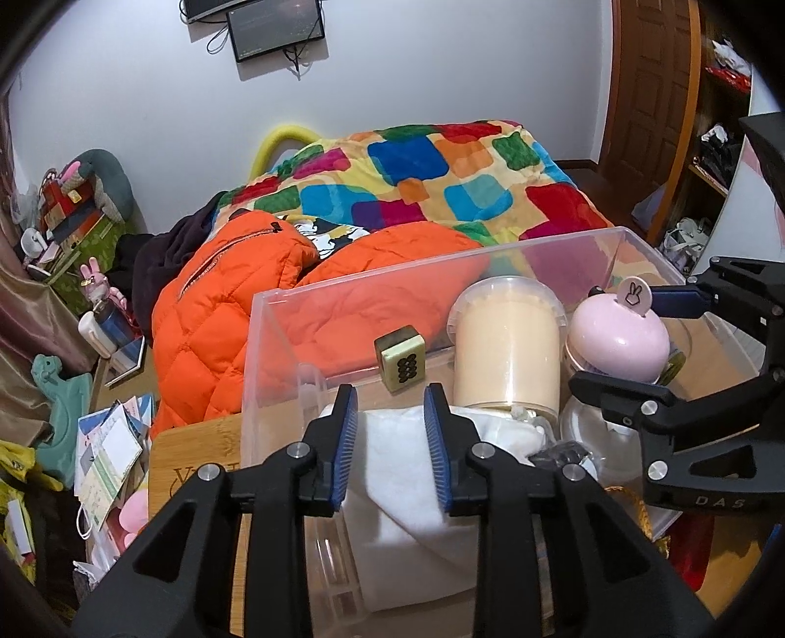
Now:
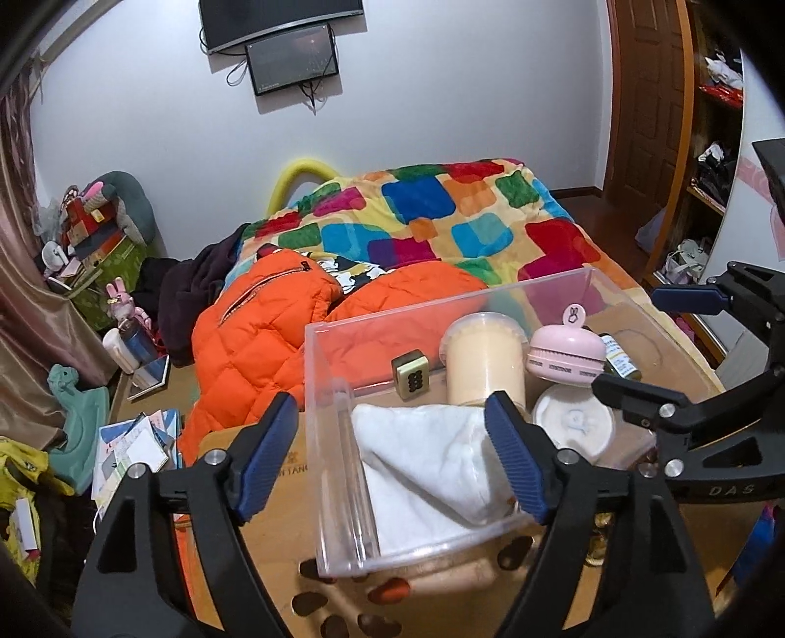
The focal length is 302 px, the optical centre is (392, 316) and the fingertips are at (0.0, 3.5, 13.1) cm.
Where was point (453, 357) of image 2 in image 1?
[465, 336]
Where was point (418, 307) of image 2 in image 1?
[403, 268]
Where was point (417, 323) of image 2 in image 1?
[409, 292]
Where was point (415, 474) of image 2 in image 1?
[408, 520]
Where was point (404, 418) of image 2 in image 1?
[389, 426]
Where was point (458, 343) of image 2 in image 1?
[473, 316]
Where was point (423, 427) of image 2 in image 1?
[416, 443]
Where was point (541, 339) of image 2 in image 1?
[586, 319]
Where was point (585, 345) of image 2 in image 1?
[646, 337]
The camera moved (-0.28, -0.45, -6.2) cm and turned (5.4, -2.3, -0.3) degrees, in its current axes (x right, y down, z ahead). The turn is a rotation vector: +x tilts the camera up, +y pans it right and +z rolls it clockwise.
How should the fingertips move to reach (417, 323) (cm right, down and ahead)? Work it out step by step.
Match in image 1: (409, 292)
Lens distortion: small
Without the rotation = (409, 292) rotated by (-5.4, 2.3, 0.3) degrees = (421, 321)
Parallax in x = 421 − 417 = 4 px, too small to triangulate
Depth ≈ 21.9 cm
Right of the camera = (x − centre x) × depth ÷ focal length = (417 − 392) × 21.9 ÷ 302 = 1.8 cm
Down from the camera = (y − centre y) × depth ÷ focal length = (323 − 316) × 21.9 ÷ 302 = 0.5 cm
Offset = (right, down, depth) − fingertips = (1.8, 0.5, 21.9) − (0.0, 3.5, 13.1) = (1.8, -3.0, 8.8) cm
Between the fingers? no
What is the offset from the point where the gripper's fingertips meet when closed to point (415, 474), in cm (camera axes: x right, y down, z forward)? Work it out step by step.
Match in image 1: (408, 520)
Lens distortion: too large to triangulate
Depth ≈ 14.3 cm
Right of the camera ≈ 1.2 cm
Down from the camera ≈ 8.3 cm
Offset = (right, down, depth) − fingertips = (1.2, 8.3, 14.3) − (0.0, 3.5, 13.1) = (1.2, 4.8, 1.2) cm
Between the fingers? no
